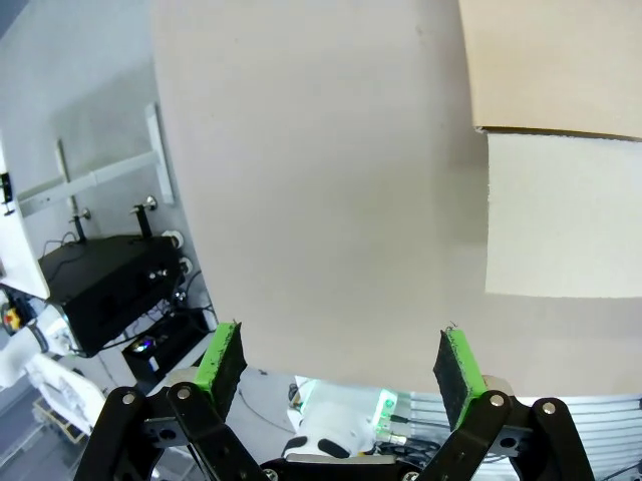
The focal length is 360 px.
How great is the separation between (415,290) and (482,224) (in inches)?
4.09

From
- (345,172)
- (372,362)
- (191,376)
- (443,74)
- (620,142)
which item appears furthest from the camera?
(372,362)

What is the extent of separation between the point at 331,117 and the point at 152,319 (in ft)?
5.857

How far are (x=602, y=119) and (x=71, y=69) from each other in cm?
229.5

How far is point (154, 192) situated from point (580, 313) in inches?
68.05

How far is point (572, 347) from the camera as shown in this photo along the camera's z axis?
1.129ft

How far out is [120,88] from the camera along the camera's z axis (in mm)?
1476

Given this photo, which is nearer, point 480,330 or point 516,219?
point 516,219

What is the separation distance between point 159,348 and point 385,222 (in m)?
1.566

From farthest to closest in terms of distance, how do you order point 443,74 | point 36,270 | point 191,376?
point 36,270 → point 443,74 → point 191,376

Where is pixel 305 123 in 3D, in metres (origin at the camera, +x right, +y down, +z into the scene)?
(-0.016, -0.124, 0.357)

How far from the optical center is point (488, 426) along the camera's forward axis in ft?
0.275

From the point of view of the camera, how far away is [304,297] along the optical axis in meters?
0.449

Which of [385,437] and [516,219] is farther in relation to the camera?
[385,437]

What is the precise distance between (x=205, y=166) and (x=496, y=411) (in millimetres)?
412

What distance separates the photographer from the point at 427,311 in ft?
1.294

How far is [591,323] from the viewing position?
1.064 feet

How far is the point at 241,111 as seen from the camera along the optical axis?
14.78 inches

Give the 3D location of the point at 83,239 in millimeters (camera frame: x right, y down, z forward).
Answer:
(-1463, -35, 1918)

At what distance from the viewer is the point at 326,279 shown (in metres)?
0.426

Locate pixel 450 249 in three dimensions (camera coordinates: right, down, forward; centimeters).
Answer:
(13.2, 0.3, 35.6)

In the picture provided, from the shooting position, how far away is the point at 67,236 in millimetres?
2099

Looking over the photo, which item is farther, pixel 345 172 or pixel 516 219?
pixel 345 172
